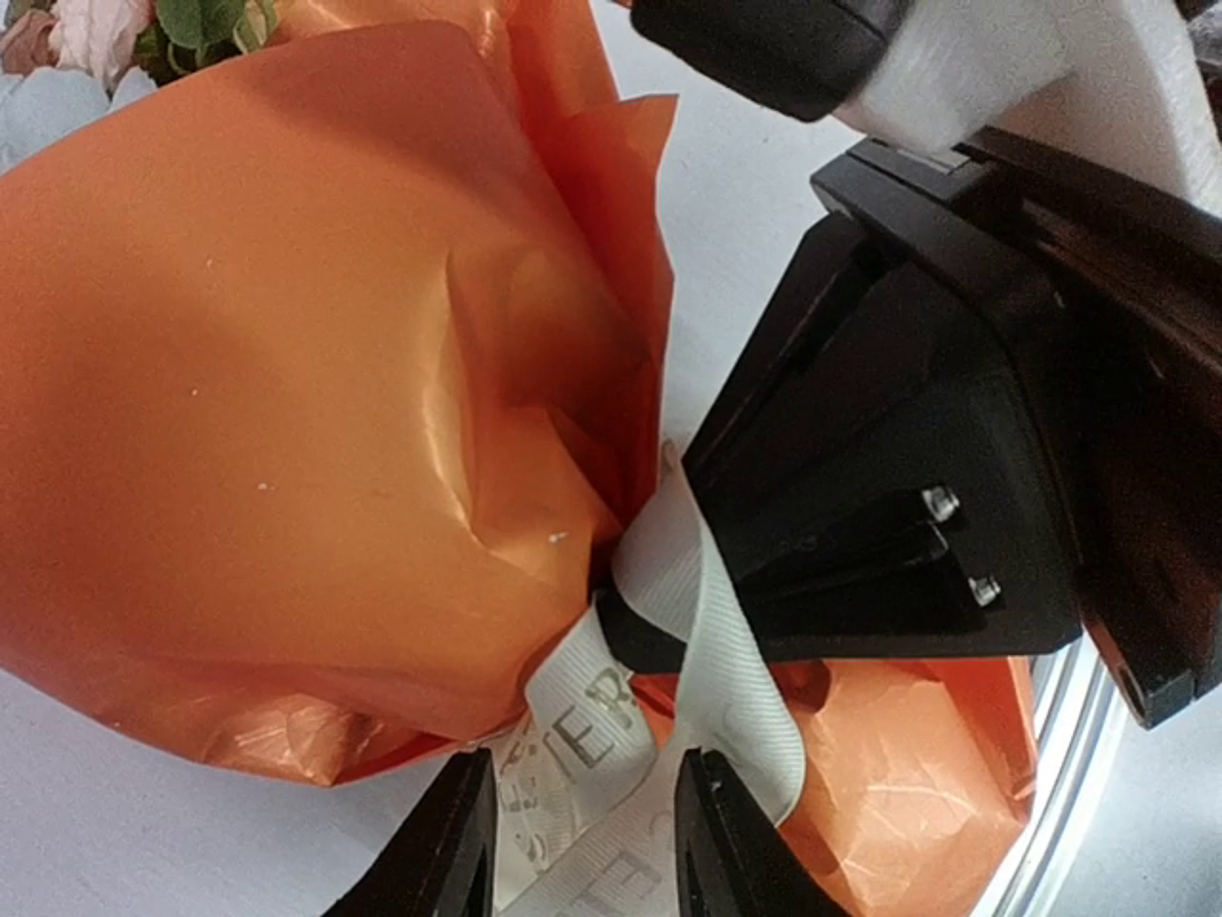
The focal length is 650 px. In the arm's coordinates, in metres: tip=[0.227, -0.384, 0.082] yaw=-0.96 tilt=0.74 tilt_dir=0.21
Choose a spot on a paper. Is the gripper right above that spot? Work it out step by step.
Paper: pixel (287, 383)
Where the gripper would land: (596, 775)
Error right in the image ≈ -0.046 m
Error up in the image ≈ 0.053 m
Image right, in the arm's axes = (cos(yaw), sin(yaw)) = (cos(-0.96), sin(-0.96)) = (0.574, -0.819)
Image up, in the arm's axes = (-sin(yaw), cos(yaw)) = (0.819, 0.574)
Move = error right × image right + error up × image up = -0.046 × (0.574, -0.819) + 0.053 × (0.819, 0.574) = (0.017, 0.068) m
Target = tip + move = (0.227, -0.384) + (0.017, 0.068) = (0.244, -0.316) m
Distance to move = √(0.017² + 0.068²) = 0.070 m
Lined up (within 0.02 m)? 0.070 ≥ 0.02, so no
